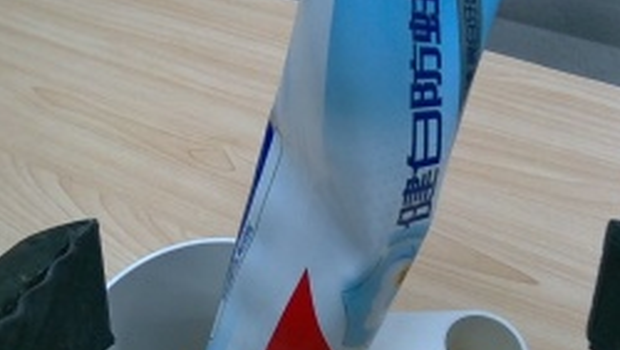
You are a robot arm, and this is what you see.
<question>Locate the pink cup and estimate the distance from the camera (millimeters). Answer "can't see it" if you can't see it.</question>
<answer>can't see it</answer>
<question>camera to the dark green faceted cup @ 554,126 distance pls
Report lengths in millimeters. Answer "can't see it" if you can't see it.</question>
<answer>can't see it</answer>
<question>Between the point at 274,294 and the point at 3,137, which is at greater depth?</question>
<answer>the point at 3,137</answer>
<question>If you measured straight from the point at 159,43 to the point at 531,73 with a ruler, what would you get? Report lengths in millimeters.</question>
<answer>265 mm</answer>
<question>Is the point at 358,276 located more distant from the camera compared to the white cup @ 150,331? Answer yes or no. Answer "can't see it" if you can't see it.</question>
<answer>no</answer>
